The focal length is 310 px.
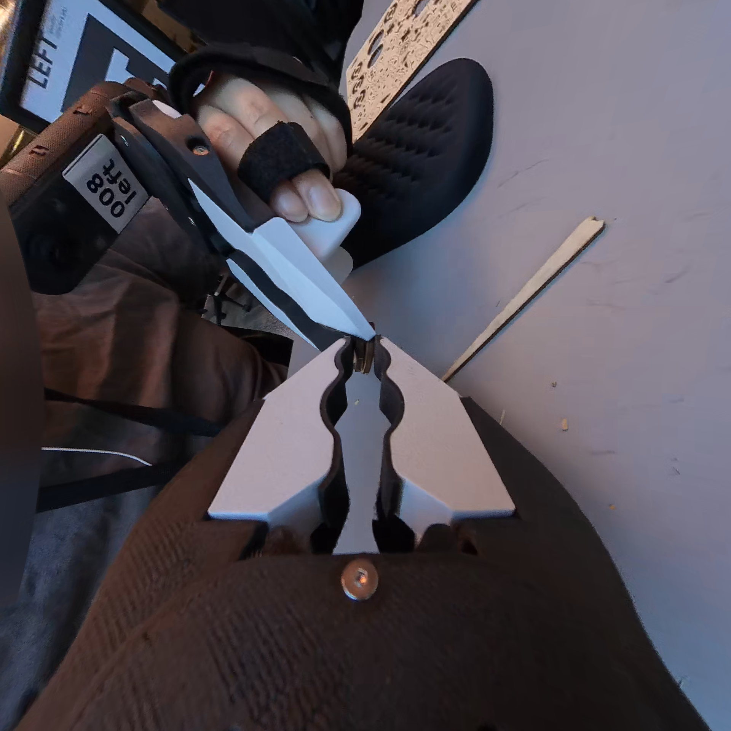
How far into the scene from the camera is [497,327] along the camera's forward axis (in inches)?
5.77

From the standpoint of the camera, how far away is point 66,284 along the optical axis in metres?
0.159

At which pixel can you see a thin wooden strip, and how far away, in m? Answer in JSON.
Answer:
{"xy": [526, 296], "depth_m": 0.140}

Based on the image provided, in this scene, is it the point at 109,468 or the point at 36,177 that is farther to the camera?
the point at 109,468

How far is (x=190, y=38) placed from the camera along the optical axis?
325.7cm

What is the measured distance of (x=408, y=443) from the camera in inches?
3.15

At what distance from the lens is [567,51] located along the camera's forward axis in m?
0.162

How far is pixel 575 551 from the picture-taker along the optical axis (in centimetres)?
5.7

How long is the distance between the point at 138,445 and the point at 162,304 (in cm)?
15.7

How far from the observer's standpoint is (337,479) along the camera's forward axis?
7.5cm

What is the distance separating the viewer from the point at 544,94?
16.6cm

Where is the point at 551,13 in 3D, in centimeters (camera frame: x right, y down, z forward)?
(10.7, -20.3, 17.7)

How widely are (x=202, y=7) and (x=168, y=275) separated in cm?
94.2

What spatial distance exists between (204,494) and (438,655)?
53 millimetres

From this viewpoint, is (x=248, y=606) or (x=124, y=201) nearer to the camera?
(x=248, y=606)

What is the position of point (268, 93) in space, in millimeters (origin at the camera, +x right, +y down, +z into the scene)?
(-48, -134, 151)

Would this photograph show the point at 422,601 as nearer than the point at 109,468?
Yes

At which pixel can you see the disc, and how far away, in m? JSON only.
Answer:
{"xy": [362, 358], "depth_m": 0.143}

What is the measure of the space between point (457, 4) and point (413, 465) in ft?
1.172
